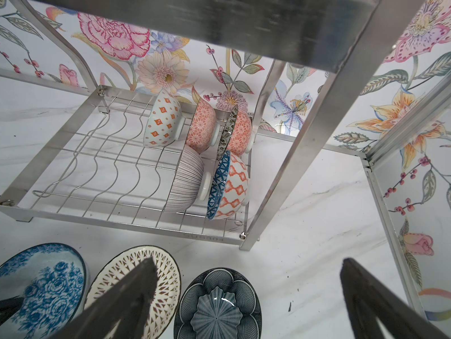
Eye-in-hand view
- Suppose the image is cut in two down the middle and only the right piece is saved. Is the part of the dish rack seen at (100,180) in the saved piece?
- no
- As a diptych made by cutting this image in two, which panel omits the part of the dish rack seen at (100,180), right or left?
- right
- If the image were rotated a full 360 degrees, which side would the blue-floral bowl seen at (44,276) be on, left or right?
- left
